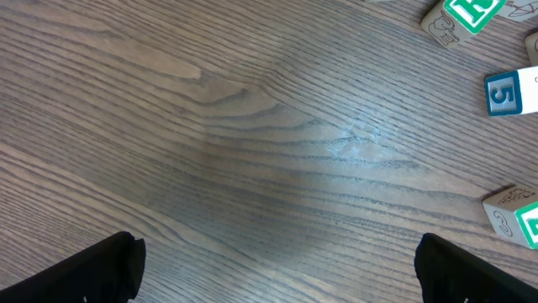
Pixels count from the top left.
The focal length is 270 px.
What move in the plane perpendicular to the gripper's axis makes the tool tip face the blue-bordered cube at (510,87) head-on in inches?
right 6.5 in / up 1.2 in
Ignoring left-right and up-down, how far ahead of the fingers along the approach axis is the blue-bordered cube at (510,87) in inches?
approximately 4.6 in
